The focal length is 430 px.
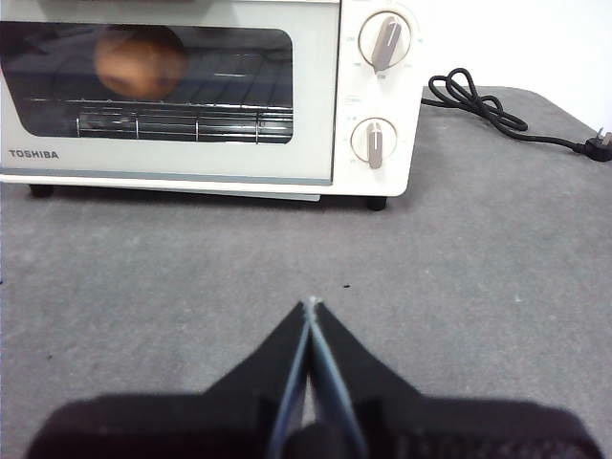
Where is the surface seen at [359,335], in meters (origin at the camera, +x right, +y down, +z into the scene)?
(0.030, 0.070, 0.282)

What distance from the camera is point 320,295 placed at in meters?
0.312

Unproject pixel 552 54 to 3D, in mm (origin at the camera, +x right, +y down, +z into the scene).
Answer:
(401, -293, 729)

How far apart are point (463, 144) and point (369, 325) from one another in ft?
1.146

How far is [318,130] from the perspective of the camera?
0.349 m

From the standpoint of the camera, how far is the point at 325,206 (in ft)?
1.356

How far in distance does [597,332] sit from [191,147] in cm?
33.3

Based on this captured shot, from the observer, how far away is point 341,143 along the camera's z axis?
0.353 metres

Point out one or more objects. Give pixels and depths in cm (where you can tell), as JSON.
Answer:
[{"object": "wire rack", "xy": [181, 122]}, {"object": "knobs", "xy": [381, 43], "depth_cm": 30.3}]

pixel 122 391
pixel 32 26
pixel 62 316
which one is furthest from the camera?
pixel 32 26

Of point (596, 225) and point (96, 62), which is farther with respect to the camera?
point (596, 225)

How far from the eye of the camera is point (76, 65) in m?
0.328

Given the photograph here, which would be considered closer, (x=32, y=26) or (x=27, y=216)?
(x=32, y=26)

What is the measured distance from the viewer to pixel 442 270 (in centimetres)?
34.2

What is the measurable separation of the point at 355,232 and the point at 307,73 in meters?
0.139

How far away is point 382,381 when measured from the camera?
0.279 ft

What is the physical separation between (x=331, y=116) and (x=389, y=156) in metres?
0.059

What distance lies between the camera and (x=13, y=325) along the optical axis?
27.6 centimetres
